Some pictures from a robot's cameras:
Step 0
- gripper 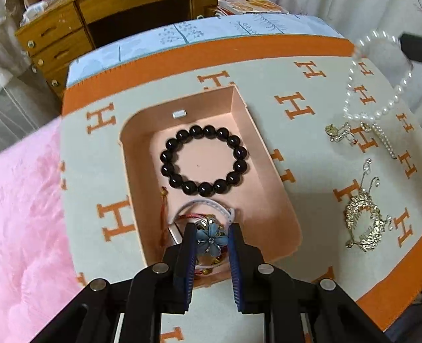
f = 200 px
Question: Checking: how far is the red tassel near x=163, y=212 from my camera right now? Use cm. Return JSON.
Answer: {"estimate_cm": 20.1}

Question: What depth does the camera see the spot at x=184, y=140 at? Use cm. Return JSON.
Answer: {"estimate_cm": 22.8}

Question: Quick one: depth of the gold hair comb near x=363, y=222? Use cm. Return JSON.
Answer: {"estimate_cm": 19.5}

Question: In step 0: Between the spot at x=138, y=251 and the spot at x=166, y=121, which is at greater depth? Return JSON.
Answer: {"estimate": "spot at x=166, y=121"}

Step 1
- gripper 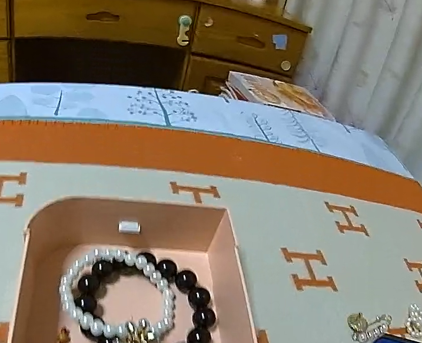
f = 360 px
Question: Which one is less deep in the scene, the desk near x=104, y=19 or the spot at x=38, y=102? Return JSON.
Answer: {"estimate": "spot at x=38, y=102"}

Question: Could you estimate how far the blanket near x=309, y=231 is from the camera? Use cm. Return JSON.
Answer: {"estimate_cm": 34.0}

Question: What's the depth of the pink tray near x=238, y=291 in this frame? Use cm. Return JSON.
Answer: {"estimate_cm": 20.9}

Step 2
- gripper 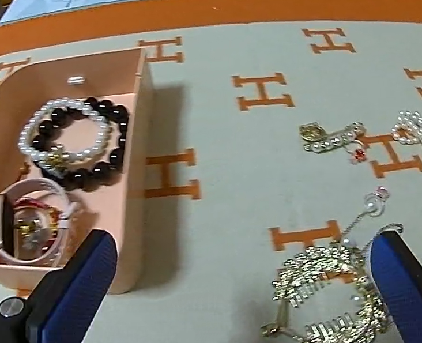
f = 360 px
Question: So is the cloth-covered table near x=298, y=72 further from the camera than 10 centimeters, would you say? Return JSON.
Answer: {"estimate": true}

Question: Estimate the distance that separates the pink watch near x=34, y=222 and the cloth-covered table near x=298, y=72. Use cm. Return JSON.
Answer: {"estimate_cm": 25.2}

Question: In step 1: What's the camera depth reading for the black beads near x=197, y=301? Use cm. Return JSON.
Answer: {"estimate_cm": 22.6}

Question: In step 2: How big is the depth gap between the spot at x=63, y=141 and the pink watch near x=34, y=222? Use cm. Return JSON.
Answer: {"estimate_cm": 5.6}

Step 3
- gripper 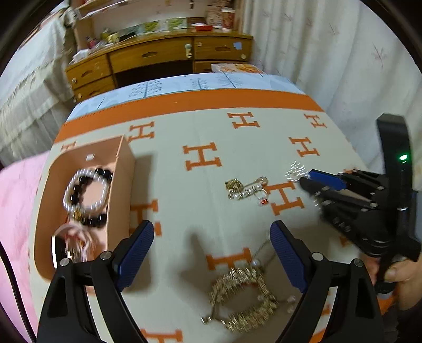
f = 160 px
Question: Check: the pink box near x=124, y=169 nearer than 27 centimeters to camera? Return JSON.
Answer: {"estimate": true}

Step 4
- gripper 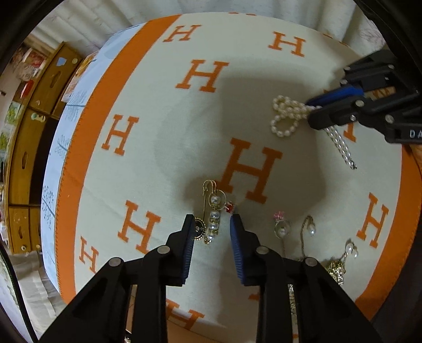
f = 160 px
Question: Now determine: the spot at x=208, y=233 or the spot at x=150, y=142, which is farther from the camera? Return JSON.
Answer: {"estimate": "spot at x=150, y=142"}

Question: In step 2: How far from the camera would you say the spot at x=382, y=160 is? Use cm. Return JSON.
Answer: {"estimate_cm": 24.9}

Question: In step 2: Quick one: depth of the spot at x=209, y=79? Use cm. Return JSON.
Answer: {"estimate_cm": 30.9}

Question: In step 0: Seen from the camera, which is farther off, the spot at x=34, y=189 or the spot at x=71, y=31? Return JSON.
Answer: {"estimate": "spot at x=71, y=31"}

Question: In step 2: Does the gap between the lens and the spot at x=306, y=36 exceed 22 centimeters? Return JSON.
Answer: {"estimate": true}

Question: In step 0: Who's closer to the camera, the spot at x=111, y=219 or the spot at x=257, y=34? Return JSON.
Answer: {"estimate": "spot at x=111, y=219"}

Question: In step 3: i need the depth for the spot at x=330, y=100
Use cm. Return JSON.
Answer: {"estimate_cm": 36.3}

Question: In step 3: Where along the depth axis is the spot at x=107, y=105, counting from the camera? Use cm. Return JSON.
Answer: {"estimate_cm": 30.1}

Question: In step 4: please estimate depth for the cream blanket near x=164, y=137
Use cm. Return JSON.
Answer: {"estimate_cm": 14.9}

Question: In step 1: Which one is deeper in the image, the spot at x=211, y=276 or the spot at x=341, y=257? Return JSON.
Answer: {"estimate": "spot at x=341, y=257"}

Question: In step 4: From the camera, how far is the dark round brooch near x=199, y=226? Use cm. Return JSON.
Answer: {"estimate_cm": 13.1}

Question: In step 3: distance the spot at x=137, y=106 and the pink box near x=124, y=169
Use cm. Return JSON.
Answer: {"estimate_cm": 19.3}

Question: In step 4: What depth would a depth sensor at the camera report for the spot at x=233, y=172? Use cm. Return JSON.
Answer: {"estimate_cm": 13.2}

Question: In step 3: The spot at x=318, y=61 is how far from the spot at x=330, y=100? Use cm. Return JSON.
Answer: {"estimate_cm": 15.7}

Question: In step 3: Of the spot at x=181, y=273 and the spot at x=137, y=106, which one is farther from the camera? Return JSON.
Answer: {"estimate": "spot at x=137, y=106"}

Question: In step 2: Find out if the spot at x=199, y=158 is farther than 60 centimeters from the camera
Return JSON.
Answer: {"estimate": false}

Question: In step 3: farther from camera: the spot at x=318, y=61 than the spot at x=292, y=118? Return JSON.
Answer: {"estimate": true}

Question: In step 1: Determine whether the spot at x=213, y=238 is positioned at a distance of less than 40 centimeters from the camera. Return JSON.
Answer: {"estimate": true}

